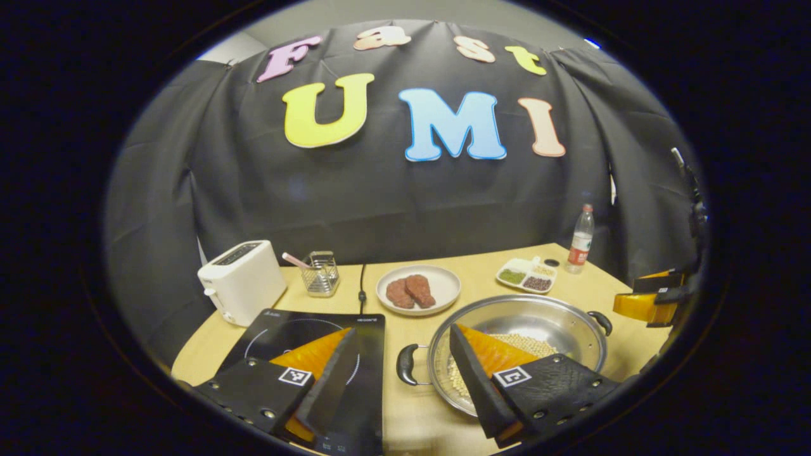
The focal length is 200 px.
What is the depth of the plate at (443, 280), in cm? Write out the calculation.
Real span ≈ 21.6 cm
Opposite edges: (376, 290), (460, 290)
Span in the image = 460 − 376 = 84 px
Depth = focal length × real span ÷ span in the image = 200 × 21.6 ÷ 84 = 51.4 cm
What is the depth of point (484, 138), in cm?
62.3
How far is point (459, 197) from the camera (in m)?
0.670
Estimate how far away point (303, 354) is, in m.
0.092
